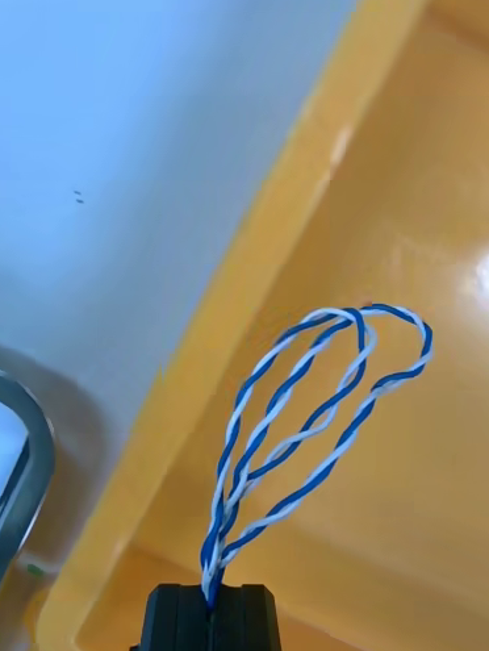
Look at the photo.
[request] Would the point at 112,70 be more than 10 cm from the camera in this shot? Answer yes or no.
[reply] yes
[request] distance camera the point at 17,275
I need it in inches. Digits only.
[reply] 8.8
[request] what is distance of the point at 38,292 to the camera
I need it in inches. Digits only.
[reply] 8.9
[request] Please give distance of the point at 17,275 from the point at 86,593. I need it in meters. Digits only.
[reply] 0.135
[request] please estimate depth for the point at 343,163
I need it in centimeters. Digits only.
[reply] 21.8
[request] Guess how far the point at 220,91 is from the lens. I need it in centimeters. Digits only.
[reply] 21.0
